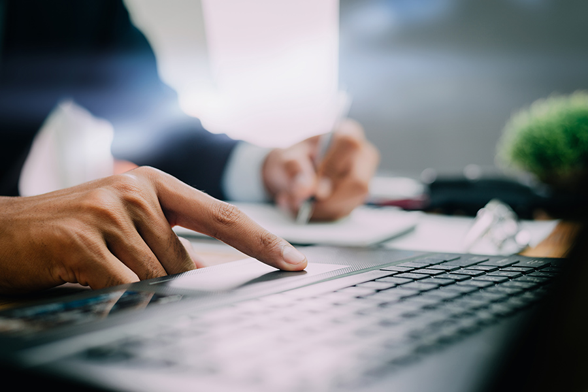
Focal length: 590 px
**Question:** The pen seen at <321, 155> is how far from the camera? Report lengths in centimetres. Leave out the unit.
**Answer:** 56.3

